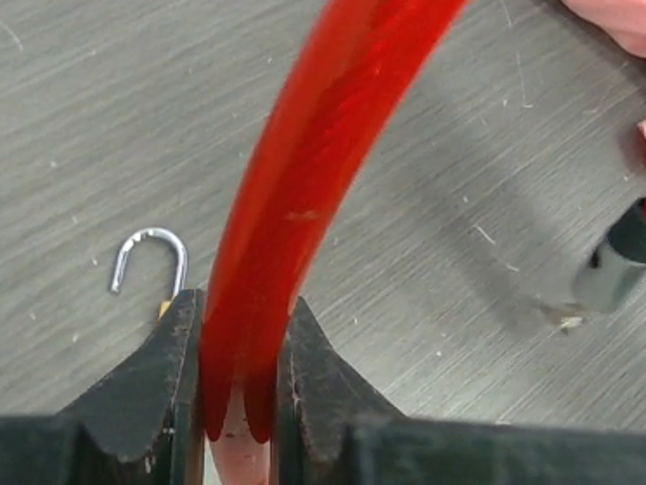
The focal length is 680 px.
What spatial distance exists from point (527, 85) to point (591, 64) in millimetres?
62

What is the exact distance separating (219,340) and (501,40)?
1.492ft

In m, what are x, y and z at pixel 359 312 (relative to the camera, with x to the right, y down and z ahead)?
(0.020, 0.039, 0.389)

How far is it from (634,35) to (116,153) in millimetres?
377

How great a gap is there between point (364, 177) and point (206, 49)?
12.9 centimetres

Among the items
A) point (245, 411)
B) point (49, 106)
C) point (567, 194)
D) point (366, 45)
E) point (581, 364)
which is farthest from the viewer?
point (567, 194)

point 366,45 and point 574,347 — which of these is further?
point 574,347

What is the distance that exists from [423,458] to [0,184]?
370 mm

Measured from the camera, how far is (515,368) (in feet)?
1.331

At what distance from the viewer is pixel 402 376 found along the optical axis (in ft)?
1.256

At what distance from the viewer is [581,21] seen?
1.742 feet

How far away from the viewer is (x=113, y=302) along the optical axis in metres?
0.350

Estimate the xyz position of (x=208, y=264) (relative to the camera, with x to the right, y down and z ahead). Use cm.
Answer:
(-6.4, 1.2, 37.4)

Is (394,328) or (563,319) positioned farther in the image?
(563,319)

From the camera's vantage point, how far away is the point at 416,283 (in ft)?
1.337

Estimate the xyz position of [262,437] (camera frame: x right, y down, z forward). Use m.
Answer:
(-0.010, 0.032, 0.113)

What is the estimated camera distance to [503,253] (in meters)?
0.433

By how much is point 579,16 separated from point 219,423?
20.17 inches

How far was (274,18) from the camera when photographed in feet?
1.477

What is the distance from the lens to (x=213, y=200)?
1.274 ft

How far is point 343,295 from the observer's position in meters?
0.391

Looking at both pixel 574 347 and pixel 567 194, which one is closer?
pixel 574 347

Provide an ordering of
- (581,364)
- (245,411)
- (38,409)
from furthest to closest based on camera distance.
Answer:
(581,364), (38,409), (245,411)
